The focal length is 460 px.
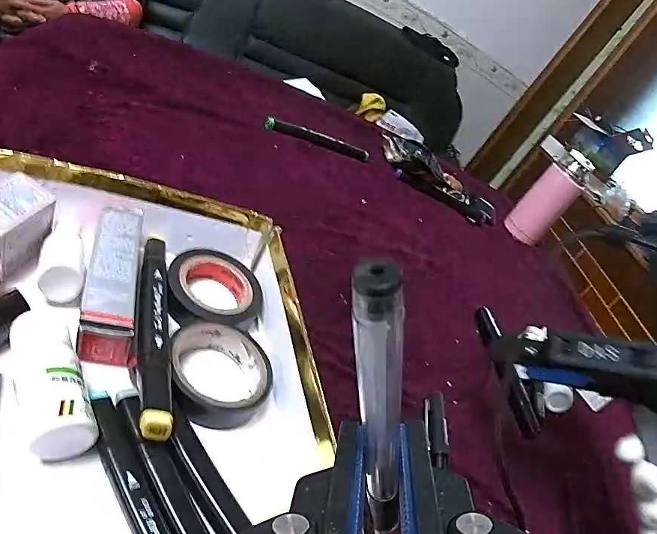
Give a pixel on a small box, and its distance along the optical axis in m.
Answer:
(11, 215), 0.197 m

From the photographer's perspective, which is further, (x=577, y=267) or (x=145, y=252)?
(x=577, y=267)

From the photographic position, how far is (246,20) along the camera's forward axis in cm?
127.3

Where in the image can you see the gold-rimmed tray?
(292,271)

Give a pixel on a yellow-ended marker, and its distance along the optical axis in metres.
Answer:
(153, 338), 0.199 metres

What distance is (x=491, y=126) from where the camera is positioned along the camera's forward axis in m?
1.946

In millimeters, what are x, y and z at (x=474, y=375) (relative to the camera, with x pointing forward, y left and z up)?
(364, -122, -90)

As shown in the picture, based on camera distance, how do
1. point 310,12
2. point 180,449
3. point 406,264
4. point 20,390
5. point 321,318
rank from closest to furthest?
point 20,390 < point 180,449 < point 321,318 < point 406,264 < point 310,12

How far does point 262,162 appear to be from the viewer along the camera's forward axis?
1.469ft

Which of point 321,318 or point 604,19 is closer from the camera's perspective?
point 321,318

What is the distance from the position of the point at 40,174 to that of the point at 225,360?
0.157 m

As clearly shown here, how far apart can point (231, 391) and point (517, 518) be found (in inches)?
8.28

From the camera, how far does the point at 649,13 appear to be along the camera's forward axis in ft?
3.858

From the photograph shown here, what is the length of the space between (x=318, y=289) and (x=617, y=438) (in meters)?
0.386

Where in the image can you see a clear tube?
[378, 383]

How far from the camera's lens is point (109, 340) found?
196 mm

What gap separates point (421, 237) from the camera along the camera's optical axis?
510 millimetres

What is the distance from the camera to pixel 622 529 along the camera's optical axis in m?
0.303

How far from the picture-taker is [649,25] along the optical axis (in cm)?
117.8

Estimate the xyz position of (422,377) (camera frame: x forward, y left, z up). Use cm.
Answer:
(32.9, -7.0, -8.2)

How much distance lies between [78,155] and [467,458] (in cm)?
36.4

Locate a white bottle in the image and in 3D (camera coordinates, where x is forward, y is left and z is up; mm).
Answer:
(56, 398), at (148, 105, -46)
